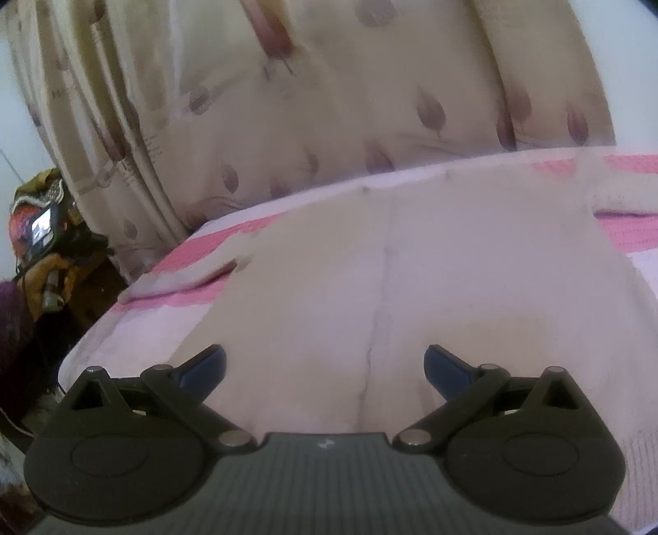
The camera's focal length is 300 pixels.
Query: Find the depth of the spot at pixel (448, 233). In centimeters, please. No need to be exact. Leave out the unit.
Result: 32
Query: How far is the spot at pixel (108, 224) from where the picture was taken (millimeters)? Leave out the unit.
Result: 961
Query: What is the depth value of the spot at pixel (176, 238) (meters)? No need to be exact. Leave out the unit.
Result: 0.88
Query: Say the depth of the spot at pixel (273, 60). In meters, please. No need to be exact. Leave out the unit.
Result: 0.49
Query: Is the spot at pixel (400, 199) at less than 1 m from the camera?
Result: Yes.
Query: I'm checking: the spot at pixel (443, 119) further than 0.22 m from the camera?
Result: Yes.
